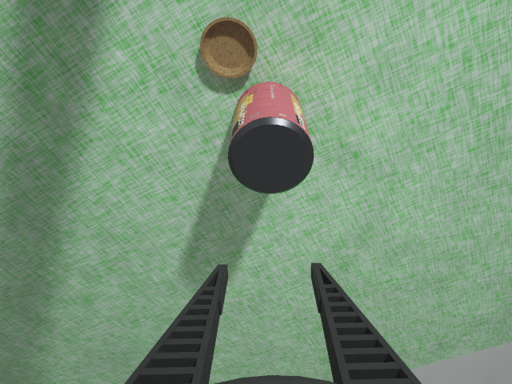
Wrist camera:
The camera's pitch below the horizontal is 56°.
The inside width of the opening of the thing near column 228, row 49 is 2.0 in.
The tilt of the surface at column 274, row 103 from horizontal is 90°.
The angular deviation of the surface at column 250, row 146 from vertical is 90°.
